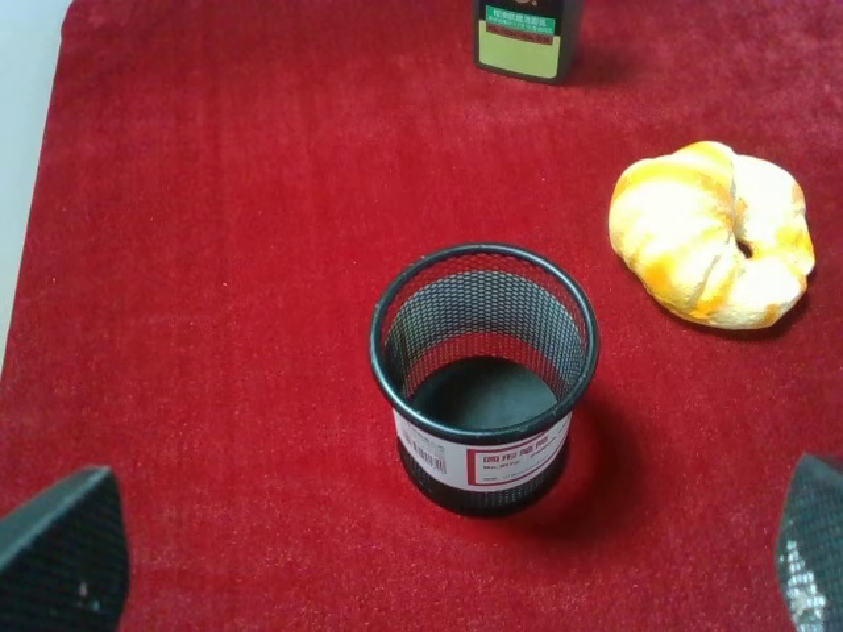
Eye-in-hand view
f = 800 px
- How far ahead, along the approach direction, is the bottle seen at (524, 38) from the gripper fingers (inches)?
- Approximately 16.8 in.
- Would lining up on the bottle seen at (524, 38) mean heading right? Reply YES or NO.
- YES
